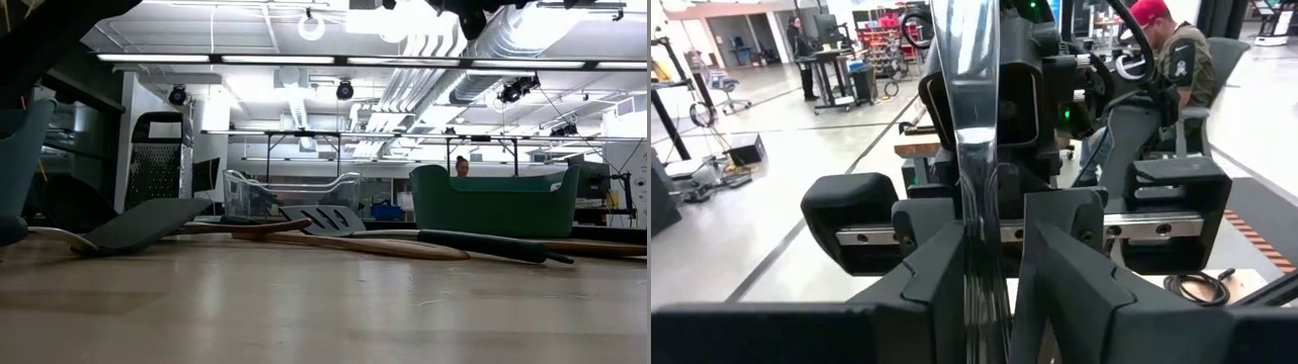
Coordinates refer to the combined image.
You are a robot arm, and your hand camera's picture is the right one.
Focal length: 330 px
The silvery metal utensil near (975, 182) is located 2.3 cm from the end effector's fingertips.
